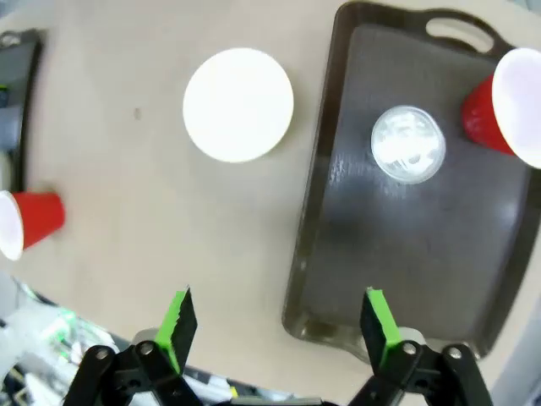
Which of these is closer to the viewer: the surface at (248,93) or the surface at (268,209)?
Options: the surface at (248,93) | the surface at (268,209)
the surface at (248,93)
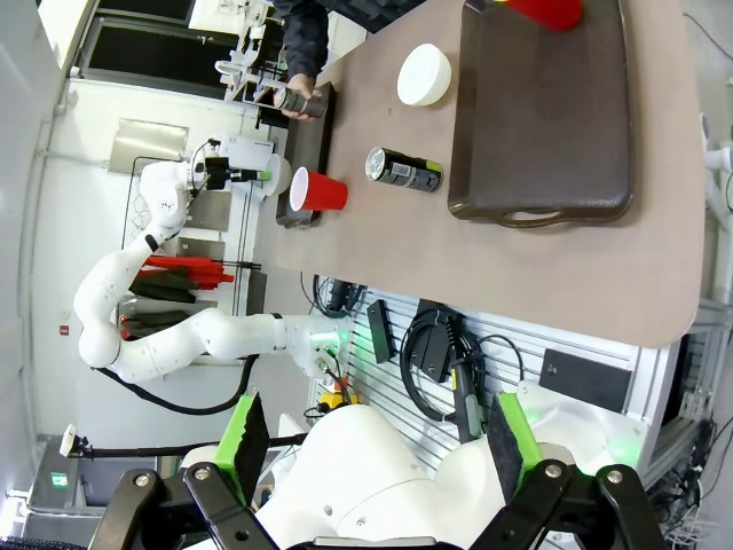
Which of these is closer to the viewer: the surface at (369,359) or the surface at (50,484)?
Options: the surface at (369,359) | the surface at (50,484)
the surface at (369,359)
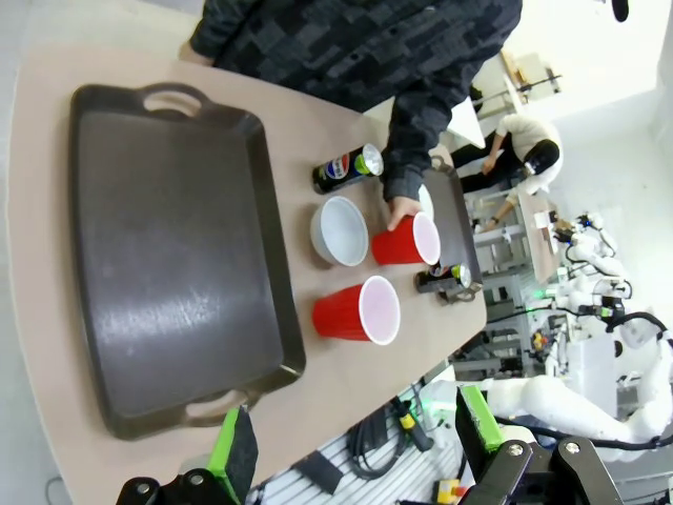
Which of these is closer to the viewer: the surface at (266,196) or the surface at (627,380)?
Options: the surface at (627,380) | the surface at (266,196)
the surface at (266,196)
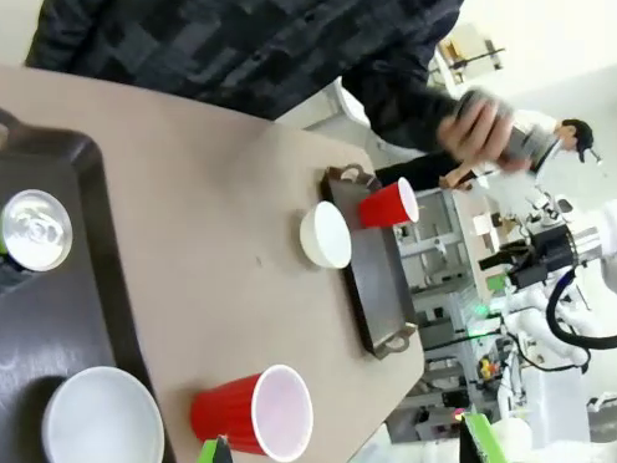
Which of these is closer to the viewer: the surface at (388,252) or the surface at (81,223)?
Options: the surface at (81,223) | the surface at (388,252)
the surface at (81,223)
